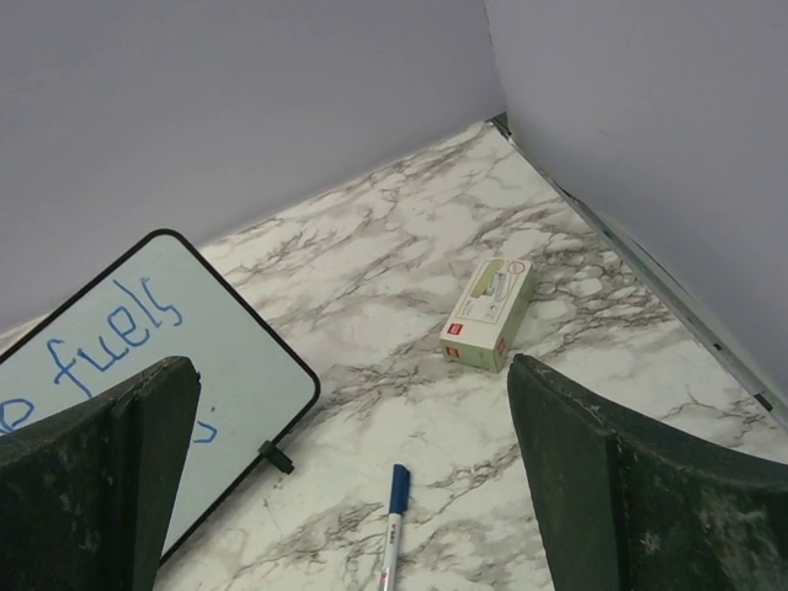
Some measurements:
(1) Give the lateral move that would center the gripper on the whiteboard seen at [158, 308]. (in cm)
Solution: 17.5 centimeters to the left to line up with the whiteboard seen at [158, 308].
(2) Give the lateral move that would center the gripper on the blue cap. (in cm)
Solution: 3.1 centimeters to the right to line up with the blue cap.
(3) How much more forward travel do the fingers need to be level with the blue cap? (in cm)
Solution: 9.1 centimeters.
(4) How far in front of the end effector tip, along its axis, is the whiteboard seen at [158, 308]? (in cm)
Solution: Estimated 20.6 centimeters.
